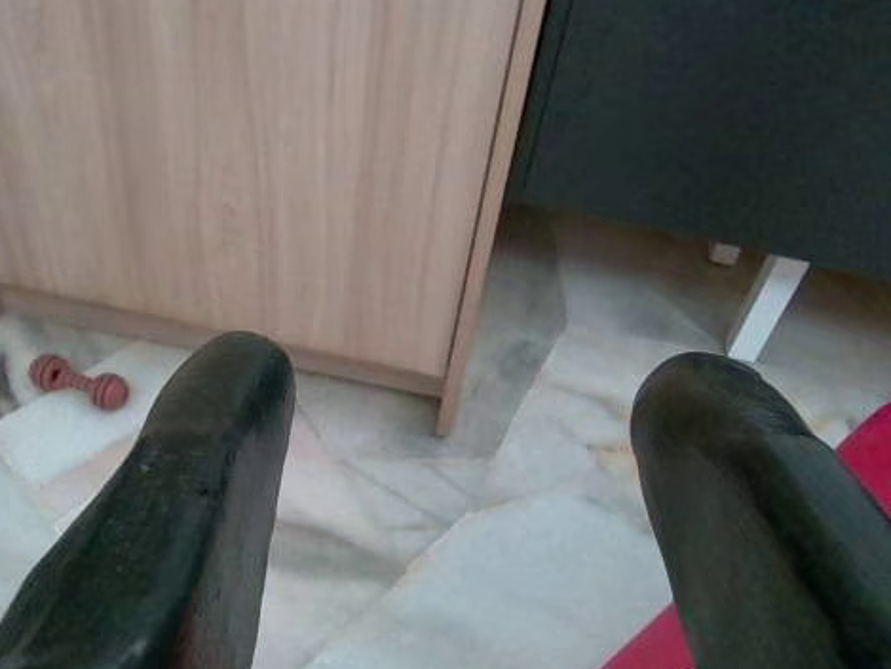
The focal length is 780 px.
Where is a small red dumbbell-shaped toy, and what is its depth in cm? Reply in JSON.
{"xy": [52, 373], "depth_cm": 83.2}
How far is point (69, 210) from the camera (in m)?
0.748
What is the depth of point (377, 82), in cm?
61.0
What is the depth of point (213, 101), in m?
0.645
